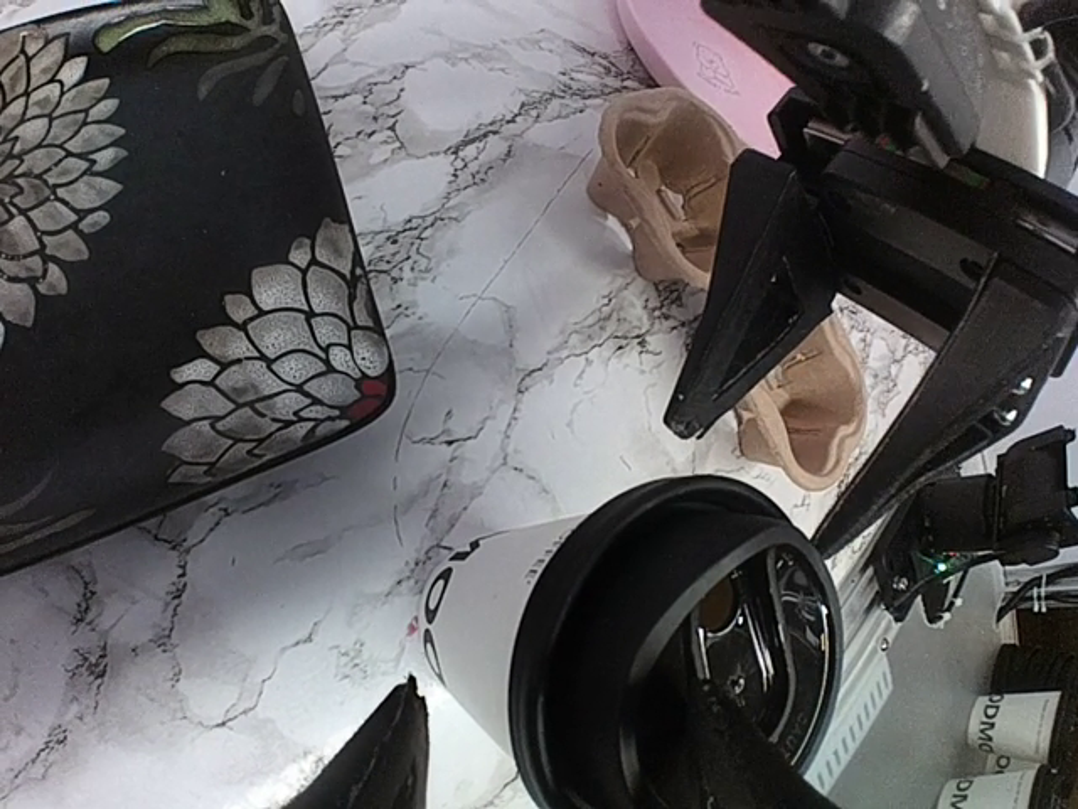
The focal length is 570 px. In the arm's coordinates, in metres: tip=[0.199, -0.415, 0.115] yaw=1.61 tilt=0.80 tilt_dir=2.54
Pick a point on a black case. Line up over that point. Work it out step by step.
Black case: at (169, 253)
Going straight down, the gripper lands at: (555, 711)
Error right in the picture ≈ -0.086 m
Error up in the picture ≈ 0.118 m
Picture right, in the arm's axes = (cos(yaw), sin(yaw)) = (cos(1.61), sin(1.61)) = (-0.039, 0.999)
Picture up, in the arm's axes = (-sin(yaw), cos(yaw)) = (-0.999, -0.039)
Move = error right * picture right + error up * picture up = -0.086 * (-0.039, 0.999) + 0.118 * (-0.999, -0.039) = (-0.115, -0.091) m
New position = tip + move = (0.199, -0.415) + (-0.115, -0.091) = (0.084, -0.506) m
Length of the move = sqrt((-0.115)^2 + (-0.091)^2) = 0.147 m
Lined up already (within 0.02 m)? 0.147 >= 0.02, so no
